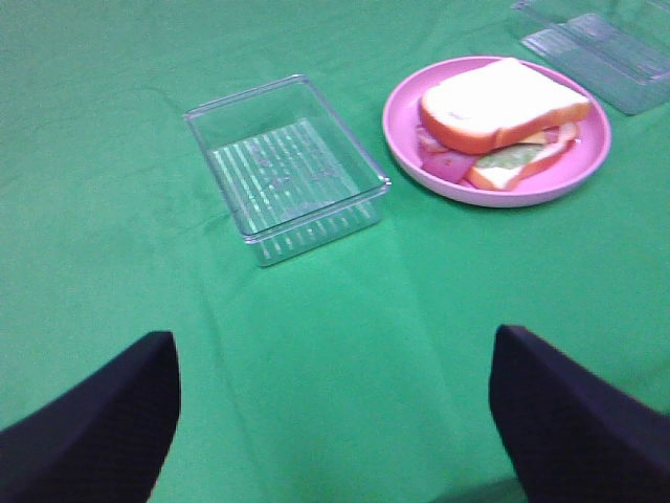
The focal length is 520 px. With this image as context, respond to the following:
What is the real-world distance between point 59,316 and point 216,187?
17.8 cm

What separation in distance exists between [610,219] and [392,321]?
21.8cm

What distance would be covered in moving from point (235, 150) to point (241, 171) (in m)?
0.034

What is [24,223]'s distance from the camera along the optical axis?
497 mm

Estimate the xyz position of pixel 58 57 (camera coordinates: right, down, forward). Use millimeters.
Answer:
(-363, -226, 689)

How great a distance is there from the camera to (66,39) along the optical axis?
71.8 centimetres

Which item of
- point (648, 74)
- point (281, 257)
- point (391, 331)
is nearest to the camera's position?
point (391, 331)

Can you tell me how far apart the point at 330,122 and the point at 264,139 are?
8.5 centimetres

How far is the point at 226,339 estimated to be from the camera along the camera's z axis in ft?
1.322

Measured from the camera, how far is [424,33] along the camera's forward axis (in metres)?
0.670

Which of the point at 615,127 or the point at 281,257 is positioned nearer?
the point at 281,257

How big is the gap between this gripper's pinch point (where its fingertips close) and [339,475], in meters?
0.249

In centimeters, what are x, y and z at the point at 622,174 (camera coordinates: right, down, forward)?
(27.0, -5.0, 48.7)

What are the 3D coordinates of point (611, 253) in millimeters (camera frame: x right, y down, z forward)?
(231, 20, 432)

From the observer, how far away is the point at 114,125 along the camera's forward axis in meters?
0.588

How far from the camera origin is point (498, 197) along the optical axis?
0.448 metres

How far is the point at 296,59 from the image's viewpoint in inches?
25.58

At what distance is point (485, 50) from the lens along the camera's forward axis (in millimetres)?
634

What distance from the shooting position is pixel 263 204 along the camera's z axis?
1.606 feet

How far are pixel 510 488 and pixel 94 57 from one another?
675 millimetres

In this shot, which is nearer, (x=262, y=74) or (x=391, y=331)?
(x=391, y=331)

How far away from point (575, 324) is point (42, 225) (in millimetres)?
475

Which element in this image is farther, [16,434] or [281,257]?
[281,257]

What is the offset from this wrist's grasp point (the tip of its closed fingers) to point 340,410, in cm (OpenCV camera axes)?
(0.5, 9.5, 24.0)

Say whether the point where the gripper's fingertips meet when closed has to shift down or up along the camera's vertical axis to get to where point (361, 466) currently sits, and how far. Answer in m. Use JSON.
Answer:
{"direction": "down", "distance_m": 0.123}

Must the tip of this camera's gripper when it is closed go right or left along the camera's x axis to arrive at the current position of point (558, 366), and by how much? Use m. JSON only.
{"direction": "right", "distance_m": 0.042}

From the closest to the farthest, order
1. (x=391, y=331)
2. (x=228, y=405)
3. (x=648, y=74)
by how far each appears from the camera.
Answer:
(x=228, y=405) → (x=391, y=331) → (x=648, y=74)
